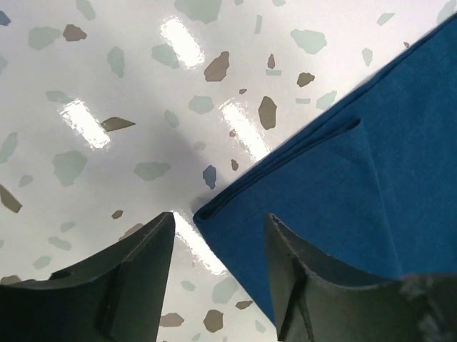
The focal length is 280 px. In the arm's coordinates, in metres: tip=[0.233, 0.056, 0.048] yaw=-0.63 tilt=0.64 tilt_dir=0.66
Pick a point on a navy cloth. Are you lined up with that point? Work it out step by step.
Navy cloth: at (362, 184)
Going straight down, the gripper lands at: (208, 196)
Error right in the image ≈ 0.113 m
Error up in the image ≈ 0.002 m
Image right, in the arm's axes = (cos(yaw), sin(yaw)) = (cos(-0.63), sin(-0.63)) = (0.808, -0.589)
Image up, in the arm's axes = (-sin(yaw), cos(yaw)) = (0.589, 0.808)
Move = error right × image right + error up × image up = 0.113 × (0.808, -0.589) + 0.002 × (0.589, 0.808) = (0.092, -0.065) m
New position = tip + move = (0.233, 0.056) + (0.092, -0.065) = (0.325, -0.009) m
Length of the move = √(0.092² + (-0.065)²) = 0.113 m
Lined up (within 0.02 m)? 0.113 ≥ 0.02, so no
